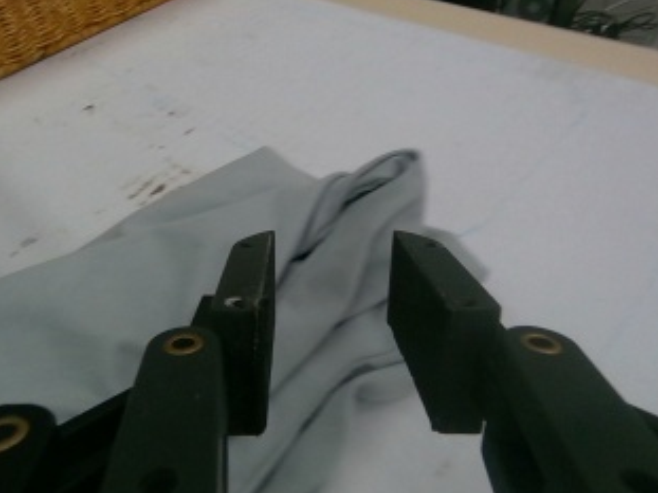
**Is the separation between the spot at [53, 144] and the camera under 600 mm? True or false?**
True

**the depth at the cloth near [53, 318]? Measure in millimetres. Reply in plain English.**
Its depth is about 201 mm.

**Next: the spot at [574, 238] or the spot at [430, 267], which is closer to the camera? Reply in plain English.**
It's the spot at [430, 267].

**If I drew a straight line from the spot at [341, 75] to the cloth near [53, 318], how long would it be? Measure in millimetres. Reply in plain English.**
Looks like 258 mm.

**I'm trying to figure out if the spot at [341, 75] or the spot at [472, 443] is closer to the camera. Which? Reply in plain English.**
The spot at [472, 443] sits closer.

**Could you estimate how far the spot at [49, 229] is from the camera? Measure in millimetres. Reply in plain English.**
It's 260 mm away.

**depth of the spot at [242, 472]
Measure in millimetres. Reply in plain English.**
It's 158 mm away.

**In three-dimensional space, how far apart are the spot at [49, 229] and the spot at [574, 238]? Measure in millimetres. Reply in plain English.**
About 285 mm apart.

